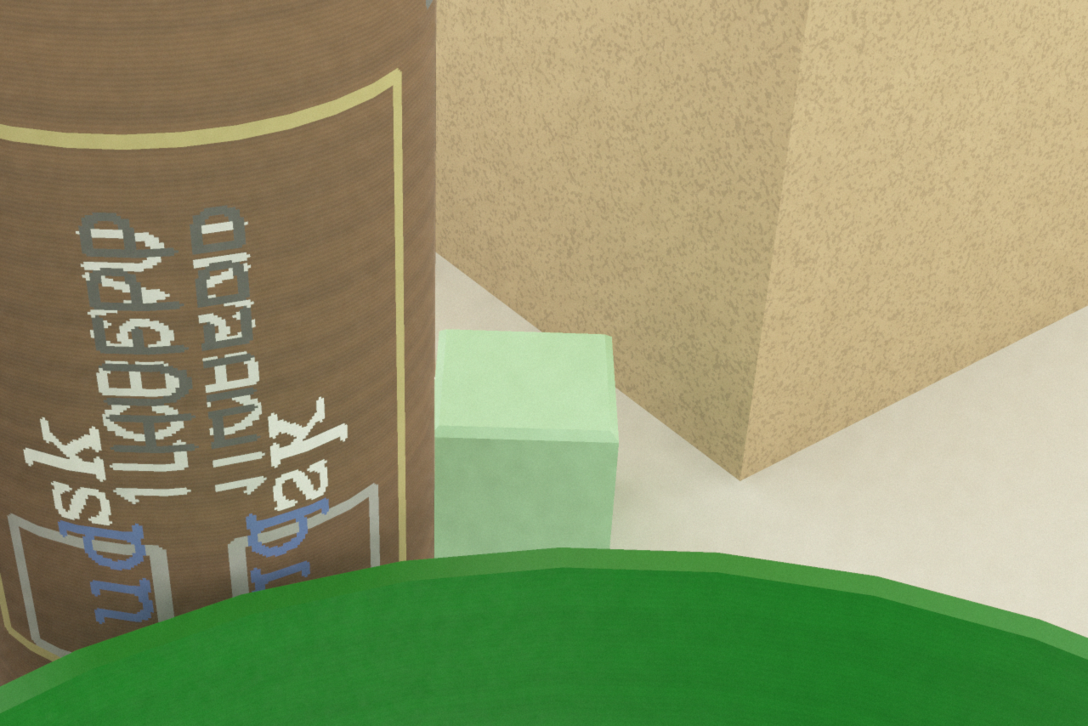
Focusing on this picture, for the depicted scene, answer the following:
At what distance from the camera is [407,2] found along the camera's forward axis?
14.1cm

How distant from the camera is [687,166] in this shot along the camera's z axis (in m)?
0.26

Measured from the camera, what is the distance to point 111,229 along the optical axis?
136 millimetres

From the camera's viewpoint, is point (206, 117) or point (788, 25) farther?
point (788, 25)

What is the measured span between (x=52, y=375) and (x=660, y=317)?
0.15 metres

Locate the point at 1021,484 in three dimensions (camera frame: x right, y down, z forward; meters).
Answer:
(0.082, 0.021, 0.277)

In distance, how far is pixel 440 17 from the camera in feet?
0.99

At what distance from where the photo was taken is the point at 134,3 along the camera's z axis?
0.12m

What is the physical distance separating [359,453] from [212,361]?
2.2 centimetres

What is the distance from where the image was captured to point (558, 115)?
0.28 m

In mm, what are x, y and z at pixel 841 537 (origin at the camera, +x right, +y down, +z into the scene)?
(49, 29, 263)

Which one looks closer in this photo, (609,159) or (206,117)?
(206,117)

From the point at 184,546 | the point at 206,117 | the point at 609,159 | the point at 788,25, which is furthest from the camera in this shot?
the point at 609,159

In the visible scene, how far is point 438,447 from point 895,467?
87mm

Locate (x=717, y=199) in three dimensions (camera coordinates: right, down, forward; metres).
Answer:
(0.028, -0.026, 0.254)

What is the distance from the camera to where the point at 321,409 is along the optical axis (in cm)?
15.4

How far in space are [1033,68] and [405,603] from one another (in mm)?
163

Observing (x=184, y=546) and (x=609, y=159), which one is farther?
(x=609, y=159)

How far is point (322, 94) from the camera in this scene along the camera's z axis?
136mm

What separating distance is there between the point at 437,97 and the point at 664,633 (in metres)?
0.17

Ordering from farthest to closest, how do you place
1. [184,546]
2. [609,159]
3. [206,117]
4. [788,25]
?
[609,159] > [788,25] > [184,546] > [206,117]

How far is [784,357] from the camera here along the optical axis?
0.26 meters

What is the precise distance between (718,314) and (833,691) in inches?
4.28
